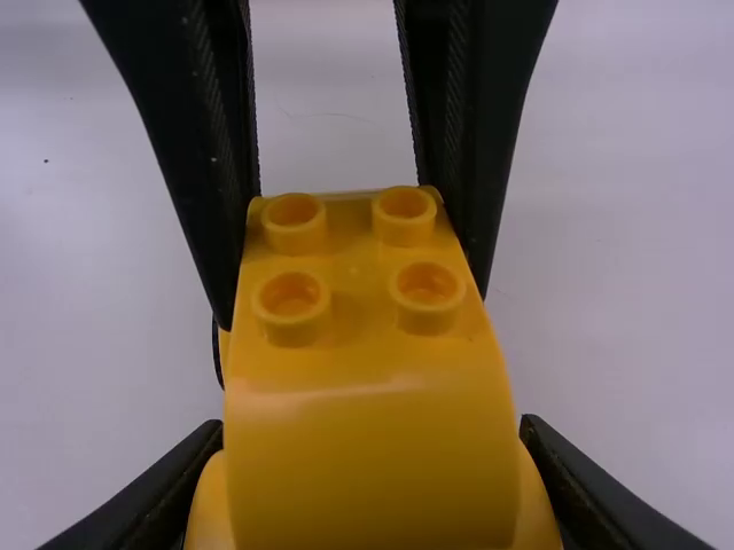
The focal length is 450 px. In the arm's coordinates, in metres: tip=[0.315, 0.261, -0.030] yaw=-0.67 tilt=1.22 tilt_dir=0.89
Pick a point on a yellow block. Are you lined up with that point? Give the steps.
Yellow block: pixel (371, 438)
Going straight down, the gripper lands at: (371, 445)
Gap right in the image ≈ 0.000 m
Gap up in the image ≈ -0.016 m
Image right, in the arm's axes = (cos(yaw), sin(yaw)) = (cos(-0.67), sin(-0.67)) = (0.784, -0.621)
Image up, in the arm's axes = (-sin(yaw), cos(yaw)) = (0.621, 0.784)
Move = gap right × image right + gap up × image up = 0.000 × (0.784, -0.621) + (-0.016) × (0.621, 0.784) = (-0.010, -0.013) m
Goal = tip + move = (0.315, 0.261) + (-0.010, -0.013) = (0.305, 0.248) m
Length of the move = √((-0.010)² + (-0.013)²) = 0.016 m
Lined up (within 0.02 m)? 0.016 < 0.02, so yes
